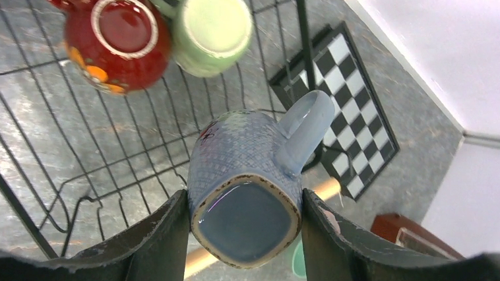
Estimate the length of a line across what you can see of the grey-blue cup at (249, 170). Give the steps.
Real size: about 5.6 cm
Edges: (192, 153), (301, 186)
Size in pixels = sqrt((301 - 192)^2 + (186 - 153)^2) = 114 px
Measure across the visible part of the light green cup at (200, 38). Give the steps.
Real size: about 8.3 cm
Edges: (173, 38), (250, 38)
Size in pixels = 250 - 173 = 77 px
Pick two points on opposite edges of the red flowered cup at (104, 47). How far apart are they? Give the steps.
Real size: about 9.9 cm
Edges: (66, 47), (170, 47)
Size in pixels = 170 - 66 = 104 px
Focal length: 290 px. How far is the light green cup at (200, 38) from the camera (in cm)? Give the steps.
Depth = focal length * real size / size in pixels = 290 * 8.3 / 77 = 31.3 cm
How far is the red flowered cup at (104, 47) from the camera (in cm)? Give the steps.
Depth = focal length * real size / size in pixels = 290 * 9.9 / 104 = 27.6 cm
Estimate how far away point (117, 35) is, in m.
0.261
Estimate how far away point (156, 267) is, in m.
0.083
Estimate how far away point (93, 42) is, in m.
0.259
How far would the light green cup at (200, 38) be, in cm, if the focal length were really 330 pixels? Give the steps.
Depth = focal length * real size / size in pixels = 330 * 8.3 / 77 = 35.6 cm
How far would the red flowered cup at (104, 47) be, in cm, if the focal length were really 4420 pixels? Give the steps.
Depth = focal length * real size / size in pixels = 4420 * 9.9 / 104 = 420.8 cm
